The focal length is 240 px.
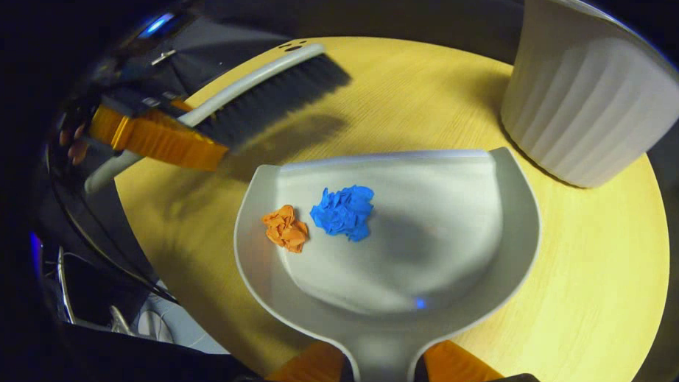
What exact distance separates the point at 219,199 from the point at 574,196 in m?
0.407

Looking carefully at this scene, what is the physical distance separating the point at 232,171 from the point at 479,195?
27.1cm

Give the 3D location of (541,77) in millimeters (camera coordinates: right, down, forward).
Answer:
(169, -131, 130)

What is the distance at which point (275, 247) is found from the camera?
176 mm

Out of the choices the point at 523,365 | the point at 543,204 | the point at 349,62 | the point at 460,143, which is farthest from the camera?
the point at 349,62

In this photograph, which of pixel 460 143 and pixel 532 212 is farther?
pixel 460 143

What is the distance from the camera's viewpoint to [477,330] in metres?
0.123

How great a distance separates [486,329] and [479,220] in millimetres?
98

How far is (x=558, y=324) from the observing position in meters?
0.100

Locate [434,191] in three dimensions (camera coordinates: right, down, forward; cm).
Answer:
(7.0, -0.1, 16.6)

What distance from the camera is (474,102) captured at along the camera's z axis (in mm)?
271

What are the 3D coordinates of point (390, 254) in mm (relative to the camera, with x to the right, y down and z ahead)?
(35, 50, 155)

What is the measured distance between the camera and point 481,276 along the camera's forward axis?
0.406 feet

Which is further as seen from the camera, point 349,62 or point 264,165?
point 349,62

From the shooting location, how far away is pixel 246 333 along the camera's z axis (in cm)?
16.2

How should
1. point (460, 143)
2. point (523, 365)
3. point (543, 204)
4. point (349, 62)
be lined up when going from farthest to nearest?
point (349, 62), point (460, 143), point (543, 204), point (523, 365)

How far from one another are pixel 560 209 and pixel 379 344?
0.741ft

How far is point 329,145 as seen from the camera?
0.263 metres

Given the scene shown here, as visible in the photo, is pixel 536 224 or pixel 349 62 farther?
pixel 349 62

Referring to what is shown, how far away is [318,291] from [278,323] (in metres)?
0.058

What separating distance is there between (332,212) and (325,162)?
4.9 centimetres

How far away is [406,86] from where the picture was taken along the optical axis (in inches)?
12.31

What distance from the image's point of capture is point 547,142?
0.513 ft
